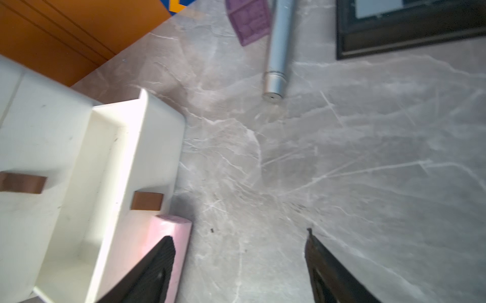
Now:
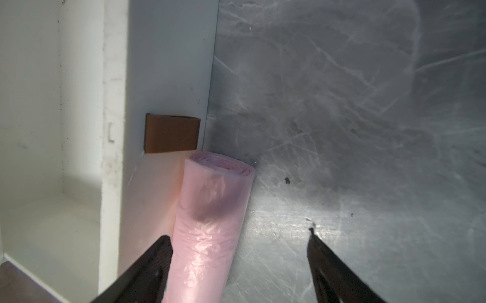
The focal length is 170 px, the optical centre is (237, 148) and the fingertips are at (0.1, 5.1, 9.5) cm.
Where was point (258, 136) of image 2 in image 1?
[198, 203]
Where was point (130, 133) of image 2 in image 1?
[125, 199]
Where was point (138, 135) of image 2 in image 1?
[129, 200]
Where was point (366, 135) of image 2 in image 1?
[246, 198]
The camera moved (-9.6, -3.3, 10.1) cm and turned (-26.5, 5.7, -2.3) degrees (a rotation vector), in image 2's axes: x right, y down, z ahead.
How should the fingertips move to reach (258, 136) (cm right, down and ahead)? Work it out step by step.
Same point in image 1: (198, 203)
Lens distortion: small
Without the rotation = (198, 203) rotated by (26.5, -5.7, 2.3) degrees = (181, 121)
Parallax in x = 181 - 258 = -77 px
Pixels from centre = 181 - 237 = -56 px
Depth = (focal length * move right - pixels from centre * move ahead) / parallax = (170 * (-9.6) - (-56) * 10.1) / (-77) = (-1632 - (-565.6)) / (-77) = -1066.4 / (-77) = 13.8 cm
Right of the camera = (x - centre x) * depth / focal length = (258 - 237) * 13.8 / 170 = 1.7 cm
Down from the camera = (y - centre y) * depth / focal length = (136 - 148) * 13.8 / 170 = -1.0 cm
Offset = (right, down, depth) - fingertips = (1.7, -1.0, 13.8) - (0.1, 5.1, 9.5) = (1.6, -6.1, 4.3) cm
Would closing now pinch that exact spot? no
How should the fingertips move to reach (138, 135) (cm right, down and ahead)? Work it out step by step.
Same point in image 1: (129, 200)
Lens distortion: small
Without the rotation = (129, 200) rotated by (26.5, -5.7, 2.3) degrees = (106, 115)
Parallax in x = 106 - 138 = -32 px
Pixels from centre = 106 - 237 = -131 px
Depth = (focal length * move right - pixels from centre * move ahead) / parallax = (170 * (-9.6) - (-131) * 10.1) / (-32) = (-1632 - (-1323.1)) / (-32) = -308.9 / (-32) = 9.7 cm
Right of the camera = (x - centre x) * depth / focal length = (138 - 237) * 9.7 / 170 = -5.6 cm
Down from the camera = (y - centre y) * depth / focal length = (135 - 148) * 9.7 / 170 = -0.7 cm
Offset = (right, down, depth) - fingertips = (-5.6, -0.7, 9.7) - (0.1, 5.1, 9.5) = (-5.7, -5.8, 0.2) cm
Would closing now pinch that exact spot? no
